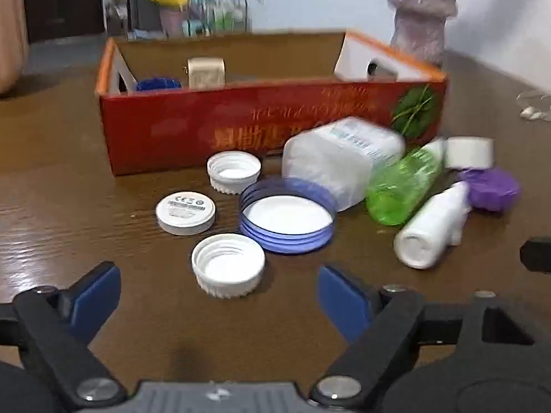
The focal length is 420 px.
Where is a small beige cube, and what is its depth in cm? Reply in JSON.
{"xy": [206, 72], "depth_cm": 47.0}
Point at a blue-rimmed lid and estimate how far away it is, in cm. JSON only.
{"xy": [287, 213], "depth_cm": 27.4}
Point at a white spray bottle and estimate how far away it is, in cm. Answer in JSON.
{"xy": [433, 226], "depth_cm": 22.9}
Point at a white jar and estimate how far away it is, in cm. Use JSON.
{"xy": [341, 151], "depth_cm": 28.0}
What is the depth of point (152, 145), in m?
0.323
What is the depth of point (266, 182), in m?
0.303
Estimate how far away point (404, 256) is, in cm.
23.4
